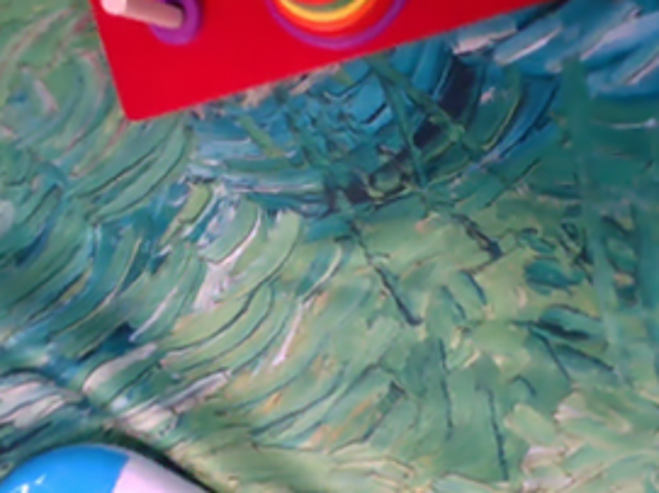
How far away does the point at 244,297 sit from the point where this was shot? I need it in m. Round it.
0.41 m
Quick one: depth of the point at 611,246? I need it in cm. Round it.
39 cm
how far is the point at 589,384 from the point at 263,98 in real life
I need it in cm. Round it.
16 cm
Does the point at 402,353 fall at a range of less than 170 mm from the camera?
no
